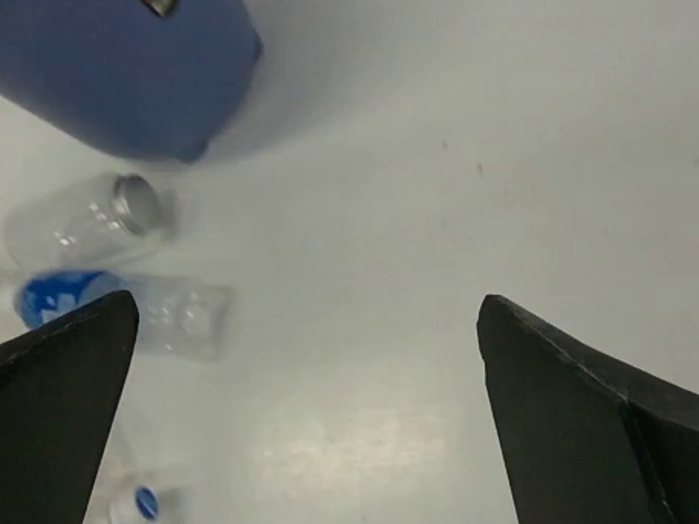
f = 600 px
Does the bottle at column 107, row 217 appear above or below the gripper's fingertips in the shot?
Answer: The bottle at column 107, row 217 appears above the gripper's fingertips in the shot.
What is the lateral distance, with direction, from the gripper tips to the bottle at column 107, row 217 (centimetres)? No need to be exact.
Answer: Probably 18 centimeters left.
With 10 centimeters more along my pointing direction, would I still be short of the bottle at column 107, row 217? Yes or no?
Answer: Yes
